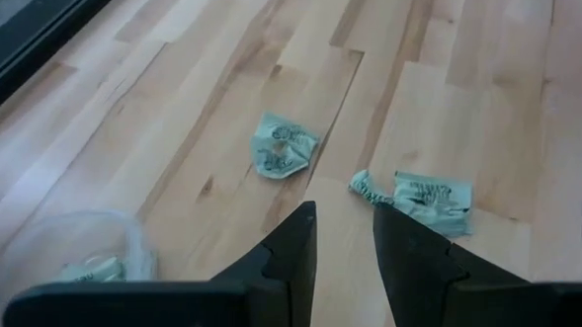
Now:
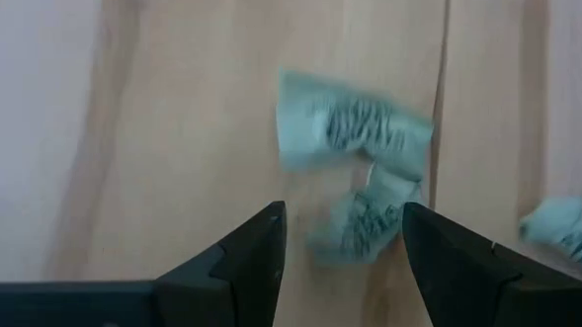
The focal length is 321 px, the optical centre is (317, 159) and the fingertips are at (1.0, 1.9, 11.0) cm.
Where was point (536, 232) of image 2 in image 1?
[351, 182]
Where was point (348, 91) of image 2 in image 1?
[289, 123]
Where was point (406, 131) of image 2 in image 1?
[305, 139]
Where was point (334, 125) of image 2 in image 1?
[277, 131]
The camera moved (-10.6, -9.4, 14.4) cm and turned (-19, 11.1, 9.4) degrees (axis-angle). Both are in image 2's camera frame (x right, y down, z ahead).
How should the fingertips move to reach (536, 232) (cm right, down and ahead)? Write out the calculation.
In image 1: (351, 182)
Lens distortion: small
With the camera's turn undone = (351, 182) rotated by (19, -11.1, -9.4) degrees = (283, 73)
Shift in x = 283 - 536 = -253 px
Pixels from centre = 283 - 317 = -34 px
Depth = (focal length * move right - pixels from centre * move ahead) / shift = (321 * (-10.6) - (-34) * 14.4) / (-253) = (-3402.6 - (-489.6)) / (-253) = -2913 / (-253) = 11.5 cm
Right of the camera ~ 8.0 cm
Down from the camera ~ 2.6 cm
Offset = (right, down, depth) - fingertips = (8.0, 2.6, 11.5) - (1.0, 1.9, 11.0) = (7.0, 0.7, 0.5) cm
If I closed now, would that point be between the fingertips? no
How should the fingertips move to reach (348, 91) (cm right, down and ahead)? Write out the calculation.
In image 1: (289, 123)
Lens distortion: small
With the camera's turn undone = (289, 123) rotated by (19, -11.1, -9.4) degrees = (202, 14)
Shift in x = 202 - 348 = -146 px
Pixels from centre = 202 - 317 = -115 px
Depth = (focal length * move right - pixels from centre * move ahead) / shift = (321 * (-10.6) - (-115) * 14.4) / (-146) = (-3402.6 - (-1656)) / (-146) = -1746.6 / (-146) = 12.0 cm
Right of the camera = (x - centre x) * depth / focal length = (348 - 317) * 12.0 / 321 = 1.2 cm
Down from the camera = (y - centre y) * depth / focal length = (91 - 159) * 12.0 / 321 = -2.5 cm
Offset = (right, down, depth) - fingertips = (1.2, -2.5, 12.0) - (1.0, 1.9, 11.0) = (0.2, -4.4, 1.0) cm
If I closed now, would that point be between the fingertips? no
